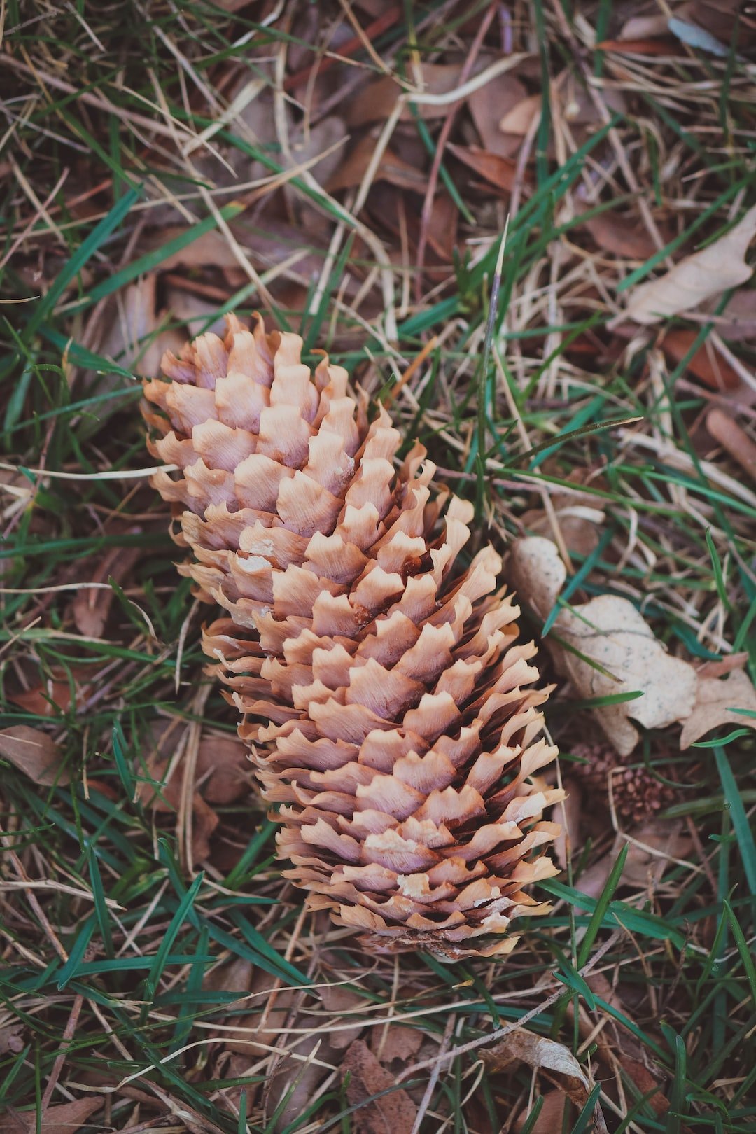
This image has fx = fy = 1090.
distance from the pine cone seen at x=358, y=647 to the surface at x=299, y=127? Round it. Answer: 13 cm
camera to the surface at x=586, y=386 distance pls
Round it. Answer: 25 cm
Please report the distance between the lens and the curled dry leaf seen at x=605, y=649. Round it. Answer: 22 cm
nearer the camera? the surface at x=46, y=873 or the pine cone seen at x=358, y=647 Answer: the pine cone seen at x=358, y=647
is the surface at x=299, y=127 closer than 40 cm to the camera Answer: yes
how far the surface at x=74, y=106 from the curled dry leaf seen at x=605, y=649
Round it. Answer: 17 cm
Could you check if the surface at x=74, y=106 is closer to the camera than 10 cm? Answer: no
